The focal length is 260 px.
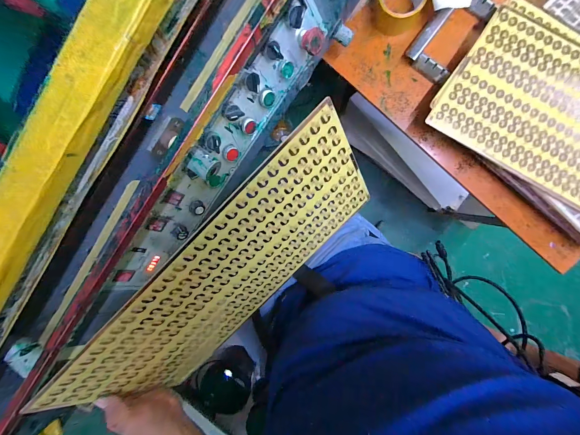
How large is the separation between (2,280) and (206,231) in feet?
0.600

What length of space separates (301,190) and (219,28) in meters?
0.234

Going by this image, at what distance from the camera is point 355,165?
0.391 metres

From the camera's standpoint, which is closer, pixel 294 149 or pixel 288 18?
pixel 294 149

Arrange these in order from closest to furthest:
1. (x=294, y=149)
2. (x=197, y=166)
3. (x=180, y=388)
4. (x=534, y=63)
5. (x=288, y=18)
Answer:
(x=294, y=149)
(x=197, y=166)
(x=288, y=18)
(x=534, y=63)
(x=180, y=388)

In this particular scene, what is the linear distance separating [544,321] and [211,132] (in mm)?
1568

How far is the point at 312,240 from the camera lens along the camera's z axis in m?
0.447

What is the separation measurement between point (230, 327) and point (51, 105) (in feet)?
1.325

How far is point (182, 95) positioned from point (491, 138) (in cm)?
54.7

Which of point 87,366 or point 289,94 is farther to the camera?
point 289,94

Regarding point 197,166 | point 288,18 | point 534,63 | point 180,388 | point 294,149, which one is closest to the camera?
point 294,149

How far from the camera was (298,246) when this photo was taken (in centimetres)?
43.2

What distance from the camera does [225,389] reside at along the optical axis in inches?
45.84

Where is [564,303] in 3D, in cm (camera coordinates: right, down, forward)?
(121.9, 38.4, 113.8)

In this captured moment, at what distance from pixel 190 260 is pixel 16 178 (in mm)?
167

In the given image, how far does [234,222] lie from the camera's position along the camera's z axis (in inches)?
12.35

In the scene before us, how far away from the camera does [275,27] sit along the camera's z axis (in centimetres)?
39.9

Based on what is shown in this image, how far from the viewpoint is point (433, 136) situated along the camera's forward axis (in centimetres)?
54.7

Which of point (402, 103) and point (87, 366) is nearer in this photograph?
point (87, 366)

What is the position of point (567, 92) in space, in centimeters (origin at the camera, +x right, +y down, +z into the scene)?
(50.9, -23.0, 47.0)

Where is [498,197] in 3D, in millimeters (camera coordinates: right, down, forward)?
(440, -42, 541)

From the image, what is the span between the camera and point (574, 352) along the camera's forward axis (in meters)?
1.136

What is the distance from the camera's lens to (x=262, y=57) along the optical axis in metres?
0.406
